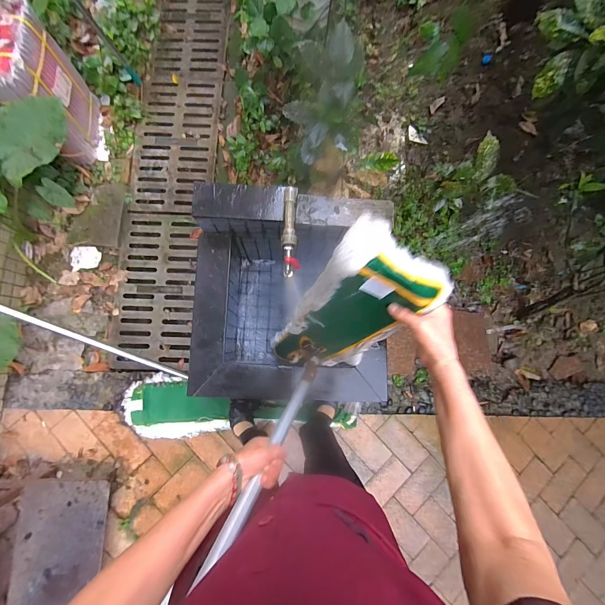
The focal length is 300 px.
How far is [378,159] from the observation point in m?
1.015

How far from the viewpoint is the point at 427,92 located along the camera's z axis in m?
1.490

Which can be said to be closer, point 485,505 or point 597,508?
point 485,505

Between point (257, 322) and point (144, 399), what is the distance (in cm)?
52.0

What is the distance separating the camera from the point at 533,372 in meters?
1.386

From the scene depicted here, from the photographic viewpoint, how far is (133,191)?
1332 mm

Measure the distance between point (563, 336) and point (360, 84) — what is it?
1.543 metres

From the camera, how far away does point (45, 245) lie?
3.985 ft

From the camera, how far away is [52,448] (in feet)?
3.757

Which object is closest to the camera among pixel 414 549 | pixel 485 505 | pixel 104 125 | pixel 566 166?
pixel 485 505

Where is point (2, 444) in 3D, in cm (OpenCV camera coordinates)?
(-112.2, 52.8, 111.6)

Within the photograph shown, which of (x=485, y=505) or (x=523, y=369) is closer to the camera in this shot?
(x=485, y=505)

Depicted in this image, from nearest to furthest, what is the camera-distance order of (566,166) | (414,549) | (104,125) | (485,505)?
(485,505) → (414,549) → (104,125) → (566,166)

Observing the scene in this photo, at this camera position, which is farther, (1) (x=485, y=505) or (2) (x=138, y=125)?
(2) (x=138, y=125)

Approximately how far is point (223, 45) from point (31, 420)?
6.073 ft

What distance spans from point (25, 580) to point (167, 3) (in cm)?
239.5

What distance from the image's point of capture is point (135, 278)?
129.2cm

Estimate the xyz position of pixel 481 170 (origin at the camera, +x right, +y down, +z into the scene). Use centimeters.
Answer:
(57.3, -42.1, 95.4)

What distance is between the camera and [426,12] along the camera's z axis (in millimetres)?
1452

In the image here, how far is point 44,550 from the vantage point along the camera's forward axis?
96.7cm

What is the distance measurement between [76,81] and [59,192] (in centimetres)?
46.1

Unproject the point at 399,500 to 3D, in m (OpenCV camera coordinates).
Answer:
(0.396, 0.811, 1.222)

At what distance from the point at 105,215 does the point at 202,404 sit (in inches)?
35.62
